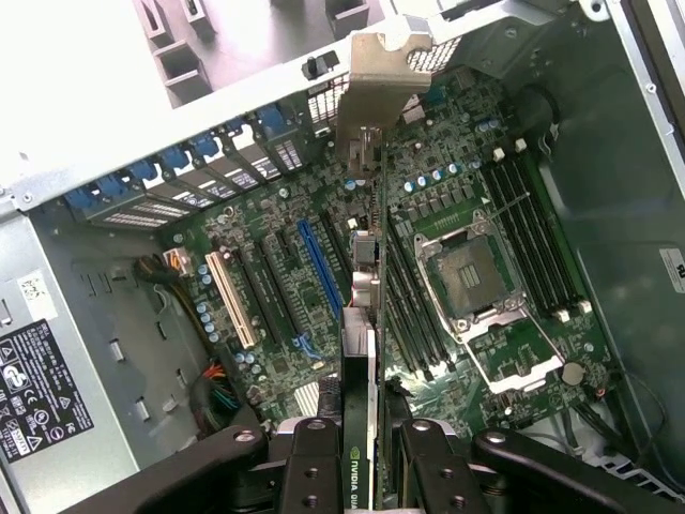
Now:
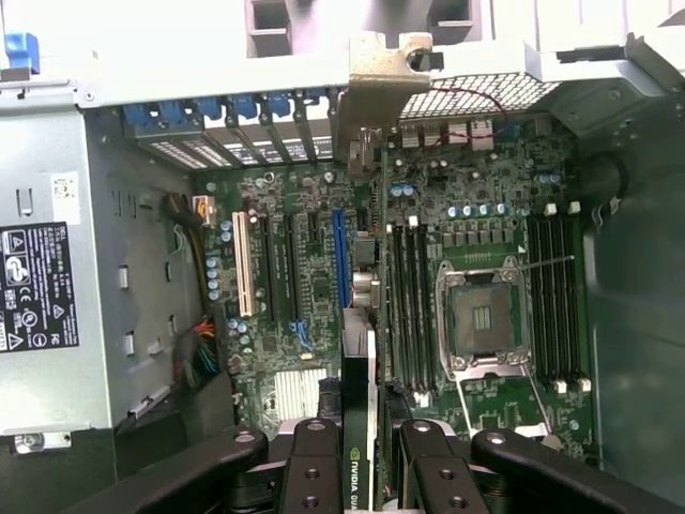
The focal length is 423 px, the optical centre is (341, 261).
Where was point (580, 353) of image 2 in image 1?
[572, 279]
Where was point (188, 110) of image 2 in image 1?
[126, 179]
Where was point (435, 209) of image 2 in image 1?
[391, 189]
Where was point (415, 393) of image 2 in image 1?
[430, 366]
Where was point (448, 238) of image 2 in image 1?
[413, 212]
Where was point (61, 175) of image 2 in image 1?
[26, 277]
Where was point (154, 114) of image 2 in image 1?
[96, 192]
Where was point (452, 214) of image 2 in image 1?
[409, 189]
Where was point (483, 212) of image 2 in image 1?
[437, 177]
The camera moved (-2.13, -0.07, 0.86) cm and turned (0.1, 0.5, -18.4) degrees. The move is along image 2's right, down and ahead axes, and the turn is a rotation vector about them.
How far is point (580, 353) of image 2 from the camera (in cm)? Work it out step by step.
In image 1: (572, 279)
Lens distortion: small
Without the rotation = (572, 279) rotated by (-0.1, -0.5, 18.4) degrees = (550, 351)
Disparity in x = 550 - 580 = -30 px
Pixels from centre = 550 - 341 = 209 px
Depth = (focal length * move right - pixels from centre * move ahead) / disparity = (423 * (-2.13) - 209 * 0.86) / (-30) = (-900.99 - 179.74) / (-30) = -1080.73 / (-30) = 36.0 cm
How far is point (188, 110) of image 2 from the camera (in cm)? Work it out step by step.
In image 1: (126, 179)
Lens distortion: small
Without the rotation = (126, 179) rotated by (-0.1, -0.5, 18.4) degrees = (158, 115)
Disparity in x = 158 - 188 = -30 px
Pixels from centre = 158 - 341 = -183 px
Depth = (focal length * move right - pixels from centre * move ahead) / disparity = (423 * (-2.13) - (-183) * 0.86) / (-30) = (-900.99 - (-157.38)) / (-30) = -743.61 / (-30) = 24.8 cm
